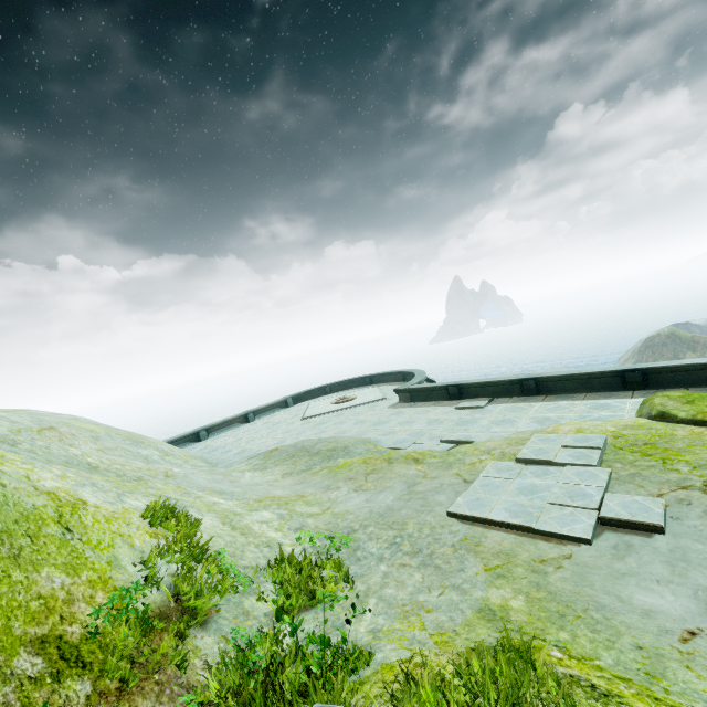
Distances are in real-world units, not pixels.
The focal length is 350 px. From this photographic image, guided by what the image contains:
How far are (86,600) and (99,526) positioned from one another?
1058 mm

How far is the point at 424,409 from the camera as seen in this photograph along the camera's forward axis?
59.0ft

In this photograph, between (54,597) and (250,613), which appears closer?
(54,597)

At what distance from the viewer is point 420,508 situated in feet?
24.5

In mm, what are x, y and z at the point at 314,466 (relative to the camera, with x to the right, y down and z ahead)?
(-1309, 3779, 11797)

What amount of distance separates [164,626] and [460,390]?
15929mm

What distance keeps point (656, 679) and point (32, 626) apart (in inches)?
240

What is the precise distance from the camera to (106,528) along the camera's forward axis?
16.1 ft

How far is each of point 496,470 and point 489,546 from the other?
102 inches

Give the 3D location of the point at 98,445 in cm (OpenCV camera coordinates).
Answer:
(-958, 347, 1330)

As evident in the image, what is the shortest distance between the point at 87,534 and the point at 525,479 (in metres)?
7.62

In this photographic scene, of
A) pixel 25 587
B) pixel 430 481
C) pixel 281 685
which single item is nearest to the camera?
pixel 281 685

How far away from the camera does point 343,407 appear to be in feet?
76.2

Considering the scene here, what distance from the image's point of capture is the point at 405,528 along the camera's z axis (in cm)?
682

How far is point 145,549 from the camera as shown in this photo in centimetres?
506

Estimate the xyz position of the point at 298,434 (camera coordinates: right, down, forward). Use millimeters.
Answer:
(-2946, 4375, 19047)

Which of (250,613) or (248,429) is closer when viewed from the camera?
(250,613)

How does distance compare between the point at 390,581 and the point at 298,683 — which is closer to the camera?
the point at 298,683

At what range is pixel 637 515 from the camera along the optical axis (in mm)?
5492

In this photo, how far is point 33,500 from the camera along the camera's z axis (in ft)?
14.7

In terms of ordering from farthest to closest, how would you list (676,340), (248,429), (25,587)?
1. (676,340)
2. (248,429)
3. (25,587)

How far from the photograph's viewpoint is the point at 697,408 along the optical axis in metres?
8.62

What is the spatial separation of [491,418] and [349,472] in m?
6.74
